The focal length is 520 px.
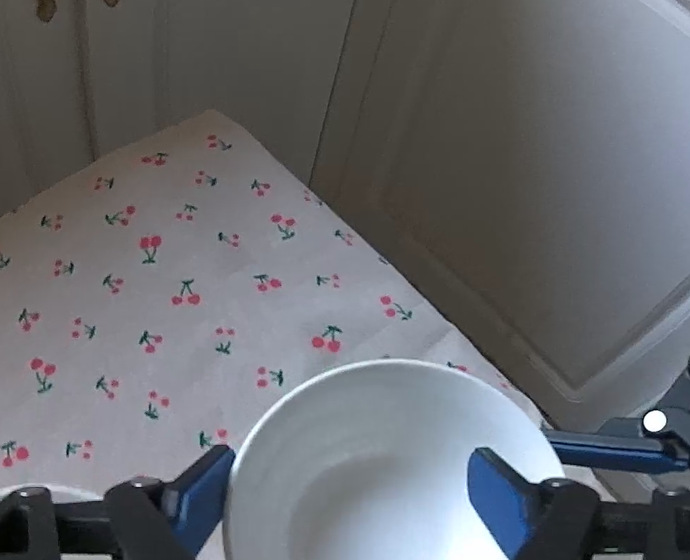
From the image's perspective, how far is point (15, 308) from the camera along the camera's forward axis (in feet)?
0.665

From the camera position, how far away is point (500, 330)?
0.774m

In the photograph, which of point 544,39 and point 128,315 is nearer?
point 128,315

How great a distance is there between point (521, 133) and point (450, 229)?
0.203m

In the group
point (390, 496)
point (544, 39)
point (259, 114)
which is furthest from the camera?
point (259, 114)

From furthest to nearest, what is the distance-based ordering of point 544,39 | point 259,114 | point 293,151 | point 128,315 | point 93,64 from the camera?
point 293,151
point 259,114
point 544,39
point 93,64
point 128,315

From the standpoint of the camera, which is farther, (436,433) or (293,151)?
(293,151)

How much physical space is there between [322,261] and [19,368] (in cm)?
14.8

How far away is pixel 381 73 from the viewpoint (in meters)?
0.695

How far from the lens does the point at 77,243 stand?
0.750 feet

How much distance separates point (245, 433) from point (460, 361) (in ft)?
0.334

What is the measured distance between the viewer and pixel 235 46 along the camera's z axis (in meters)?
0.572

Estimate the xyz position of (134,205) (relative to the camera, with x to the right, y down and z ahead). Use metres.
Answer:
(-0.106, -0.039, 0.248)

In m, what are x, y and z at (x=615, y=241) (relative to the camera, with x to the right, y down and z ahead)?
(0.317, -0.051, 0.558)

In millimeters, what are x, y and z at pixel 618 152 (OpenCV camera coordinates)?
(295, -145, 506)

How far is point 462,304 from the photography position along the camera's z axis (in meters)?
0.809

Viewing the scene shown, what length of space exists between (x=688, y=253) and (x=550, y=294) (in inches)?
8.42

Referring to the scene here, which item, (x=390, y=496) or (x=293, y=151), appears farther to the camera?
(x=293, y=151)

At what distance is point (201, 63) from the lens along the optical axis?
554 mm

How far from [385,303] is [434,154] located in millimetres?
509

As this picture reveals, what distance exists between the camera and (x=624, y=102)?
47.1 centimetres

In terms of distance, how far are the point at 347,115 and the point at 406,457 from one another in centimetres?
69.9

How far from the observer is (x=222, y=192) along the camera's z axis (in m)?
0.264
